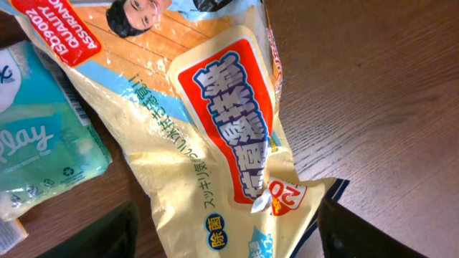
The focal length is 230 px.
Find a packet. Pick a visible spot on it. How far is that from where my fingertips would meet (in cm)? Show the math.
Where the fingertips would meet: pixel (228, 212), depth ~ 9.5 cm
Packet: pixel (174, 72), depth ~ 11.7 cm
Ahead = object depth - fingertip depth = 11.7 - 9.5 = 2.2 cm
Right of the fingertips ~ -2.7 cm
Down from the fingertips ~ -6.2 cm
Total distance = sqrt(ahead**2 + right**2 + down**2) = sqrt(2.2**2 + (-2.7)**2 + (-6.2)**2) = 7.1 cm
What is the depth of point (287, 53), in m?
0.18
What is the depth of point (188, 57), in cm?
11.6
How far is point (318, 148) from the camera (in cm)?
19.6
